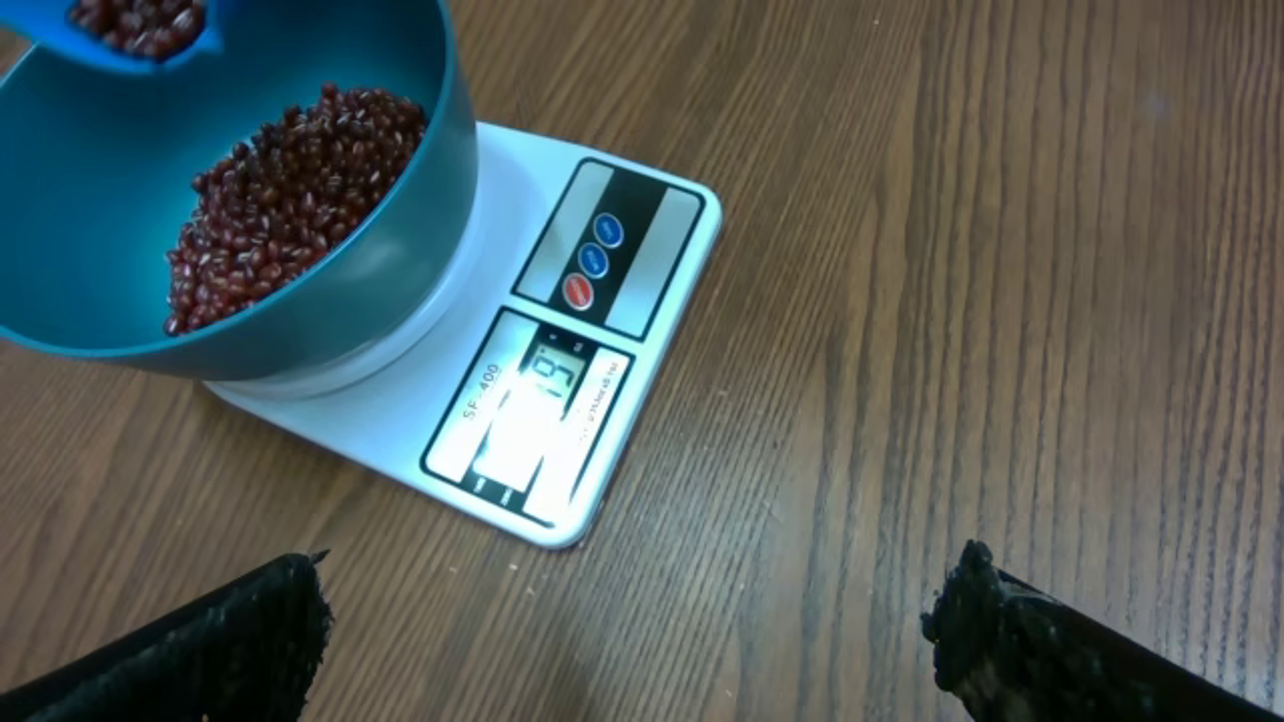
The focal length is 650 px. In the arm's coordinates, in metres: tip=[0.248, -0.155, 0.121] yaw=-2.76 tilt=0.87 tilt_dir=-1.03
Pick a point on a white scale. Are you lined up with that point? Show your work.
White scale: pixel (484, 404)
Where the gripper would land, going straight down: (712, 620)
Error right in the image ≈ -0.079 m
Error up in the image ≈ 0.072 m
Image right, in the arm's axes = (cos(yaw), sin(yaw)) = (cos(-2.76), sin(-2.76)) = (-0.928, -0.372)
Image up, in the arm's axes = (-sin(yaw), cos(yaw)) = (0.372, -0.928)
Move = error right × image right + error up × image up = -0.079 × (-0.928, -0.372) + 0.072 × (0.372, -0.928) = (0.100, -0.037) m
Target = tip + move = (0.248, -0.155) + (0.100, -0.037) = (0.348, -0.192) m
Length of the move = √(0.100² + (-0.037)²) = 0.107 m
Lined up (within 0.02 m)? 0.107 ≥ 0.02, so no
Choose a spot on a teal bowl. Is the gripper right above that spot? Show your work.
Teal bowl: pixel (109, 137)
Where the gripper would land, going straight down: (712, 620)
Error right in the image ≈ -0.217 m
Error up in the image ≈ 0.166 m
Image right, in the arm's axes = (cos(yaw), sin(yaw)) = (cos(-2.76), sin(-2.76)) = (-0.928, -0.372)
Image up, in the arm's axes = (-sin(yaw), cos(yaw)) = (0.372, -0.928)
Move = error right × image right + error up × image up = -0.217 × (-0.928, -0.372) + 0.166 × (0.372, -0.928) = (0.263, -0.073) m
Target = tip + move = (0.248, -0.155) + (0.263, -0.073) = (0.511, -0.228) m
Length of the move = √(0.263² + (-0.073)²) = 0.273 m
Lined up (within 0.02 m)? 0.273 ≥ 0.02, so no
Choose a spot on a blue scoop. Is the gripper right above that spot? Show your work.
Blue scoop: pixel (69, 41)
Where the gripper would land, going straight down: (712, 620)
Error right in the image ≈ -0.194 m
Error up in the image ≈ 0.169 m
Image right, in the arm's axes = (cos(yaw), sin(yaw)) = (cos(-2.76), sin(-2.76)) = (-0.928, -0.372)
Image up, in the arm's axes = (-sin(yaw), cos(yaw)) = (0.372, -0.928)
Move = error right × image right + error up × image up = -0.194 × (-0.928, -0.372) + 0.169 × (0.372, -0.928) = (0.243, -0.085) m
Target = tip + move = (0.248, -0.155) + (0.243, -0.085) = (0.491, -0.240) m
Length of the move = √(0.243² + (-0.085)²) = 0.257 m
Lined up (within 0.02 m)? 0.257 ≥ 0.02, so no
